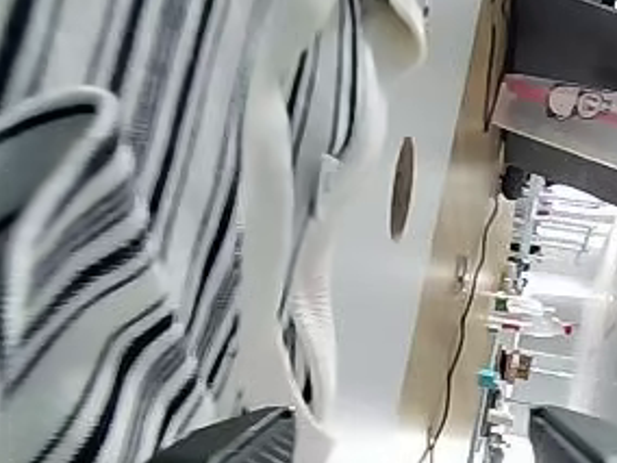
[INFO] closest to lens, the spot at column 59, row 38 or the spot at column 416, row 229: the spot at column 59, row 38
[INFO] nearer item, the spot at column 281, row 448 vs the spot at column 279, row 92: the spot at column 281, row 448
[INFO] est. distance the spot at column 59, row 38 to the spot at column 53, row 72: 0.2 inches
[INFO] distance from the spot at column 281, row 448 to the spot at column 279, row 92: 3.8 inches
[INFO] depth of the spot at column 72, row 16: 4.5 inches
[INFO] the spot at column 87, row 31 distance to camera: 4.6 inches
